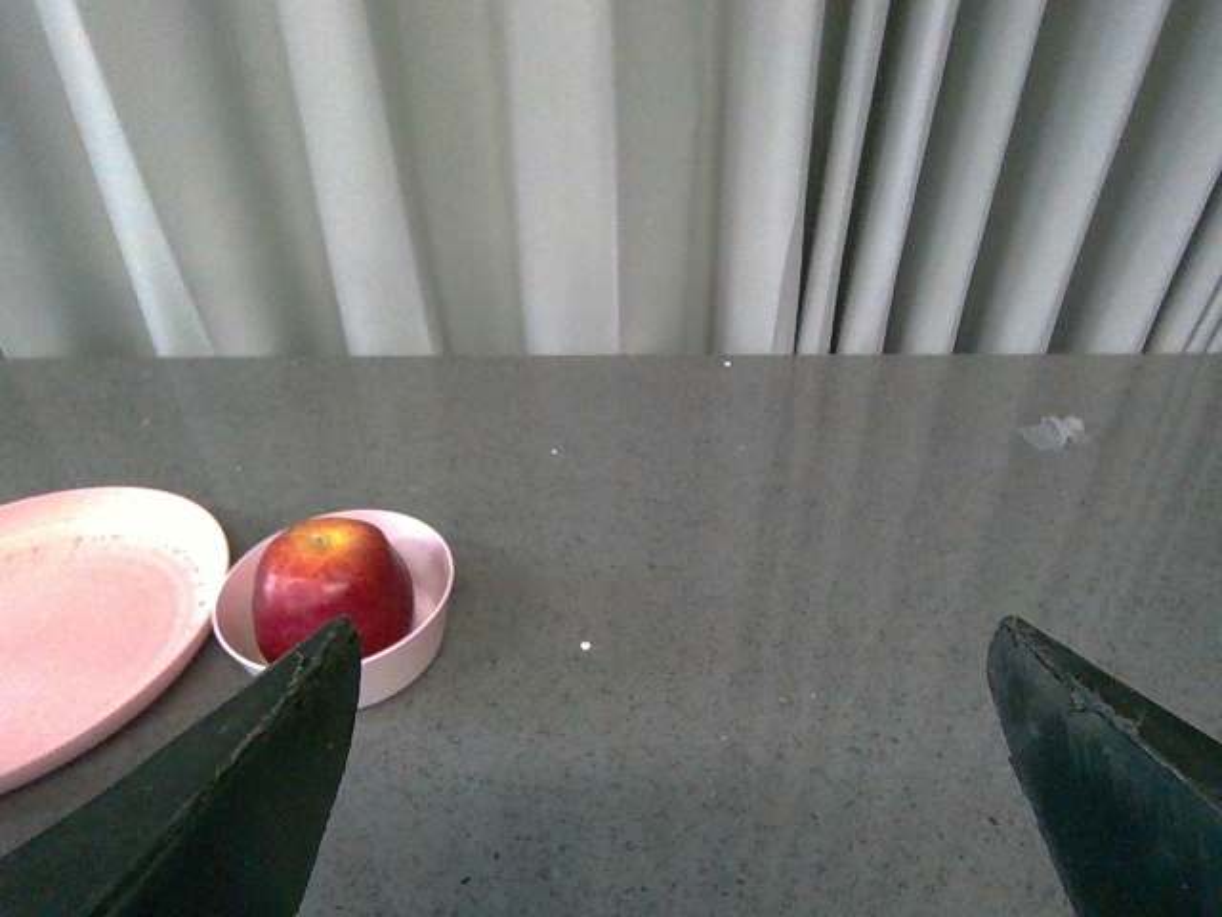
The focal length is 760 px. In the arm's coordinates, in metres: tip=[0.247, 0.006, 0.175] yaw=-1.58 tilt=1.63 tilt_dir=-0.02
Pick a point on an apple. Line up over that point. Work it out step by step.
Apple: at (329, 568)
Where the gripper would land: below the picture
Offset right in the picture: about -0.146 m
Offset up in the picture: about 0.221 m
Picture right, in the arm's axes = (cos(yaw), sin(yaw)) = (cos(-1.58), sin(-1.58)) = (-0.009, -1.000)
Picture up, in the arm's axes = (-sin(yaw), cos(yaw)) = (1.000, -0.009)
Move = offset right * picture right + offset up * picture up = -0.146 * (-0.009, -1.000) + 0.221 * (1.000, -0.009) = (0.222, 0.144) m
Goal = tip + move = (0.247, 0.006) + (0.222, 0.144) = (0.469, 0.150) m
Distance to move = sqrt(0.222^2 + 0.144^2) = 0.265 m
Lined up before the move (within 0.02 m)? 0.265 >= 0.02, so no
